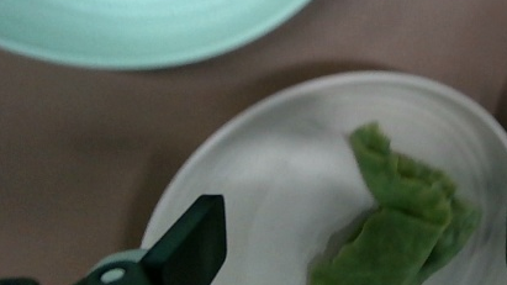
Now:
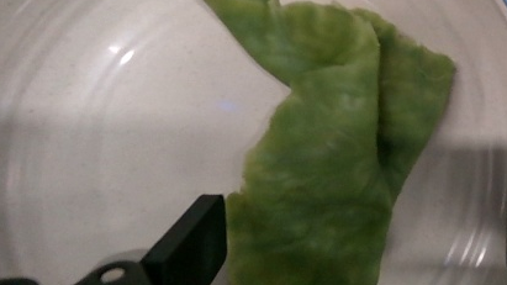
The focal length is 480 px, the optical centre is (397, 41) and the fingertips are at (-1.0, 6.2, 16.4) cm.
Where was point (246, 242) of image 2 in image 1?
out of view
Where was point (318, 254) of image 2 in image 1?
out of view
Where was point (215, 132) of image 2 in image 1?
[324, 216]
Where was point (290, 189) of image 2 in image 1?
[361, 273]
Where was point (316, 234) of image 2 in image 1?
out of view
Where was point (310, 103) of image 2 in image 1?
[392, 227]
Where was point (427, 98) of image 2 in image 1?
[461, 236]
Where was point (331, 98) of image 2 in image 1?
[408, 235]
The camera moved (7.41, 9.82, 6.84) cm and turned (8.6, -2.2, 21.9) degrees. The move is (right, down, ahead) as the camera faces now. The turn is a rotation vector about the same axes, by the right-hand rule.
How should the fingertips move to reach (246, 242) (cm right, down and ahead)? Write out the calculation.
In image 1: out of view, so can't triangulate
Depth ≈ 14.7 cm
Right of the camera = (x - centre x) · depth / focal length = (246 - 397) · 14.7 / 480 = -4.6 cm
Down from the camera = (y - centre y) · depth / focal length = (242 - 41) · 14.7 / 480 = 6.2 cm
From the fingertips = (right, down, depth) - fingertips = (-4.6, 6.2, 14.7) - (-1.0, 6.2, 16.4) = (-3.6, 0.0, -1.7) cm
Between the fingers? maybe
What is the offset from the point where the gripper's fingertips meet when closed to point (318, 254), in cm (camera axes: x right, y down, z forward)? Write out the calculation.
In image 1: out of view, so can't triangulate
Depth ≈ 14.5 cm
Right of the camera = (x - centre x) · depth / focal length = (318 - 397) · 14.5 / 480 = -2.4 cm
Down from the camera = (y - centre y) · depth / focal length = (254 - 41) · 14.5 / 480 = 6.4 cm
From the fingertips = (right, down, depth) - fingertips = (-2.4, 6.4, 14.5) - (-1.0, 6.2, 16.4) = (-1.4, 0.2, -1.9) cm
Between the fingers? yes
